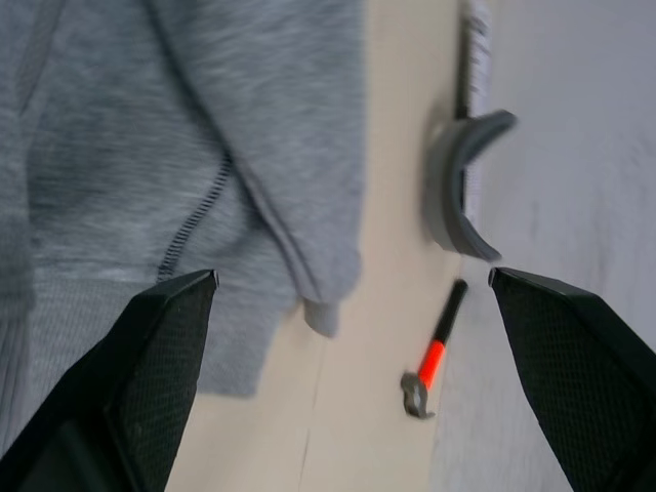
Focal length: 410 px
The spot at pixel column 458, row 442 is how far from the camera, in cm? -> ~59 centimetres
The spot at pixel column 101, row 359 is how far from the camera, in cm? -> ~6 centimetres
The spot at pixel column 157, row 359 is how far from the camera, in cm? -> ~7 centimetres
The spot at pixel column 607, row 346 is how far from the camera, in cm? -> ~6 centimetres
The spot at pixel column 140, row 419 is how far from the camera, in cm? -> ~6 centimetres
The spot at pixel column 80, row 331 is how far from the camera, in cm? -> ~13 centimetres
